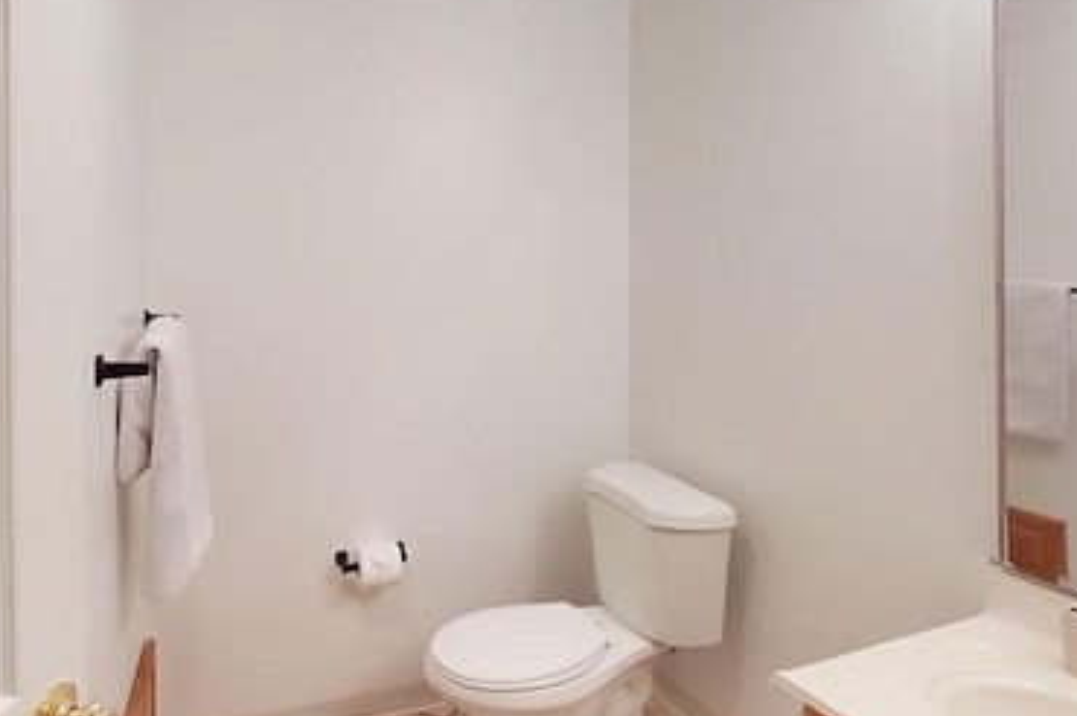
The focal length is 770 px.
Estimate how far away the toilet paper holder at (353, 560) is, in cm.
220.5
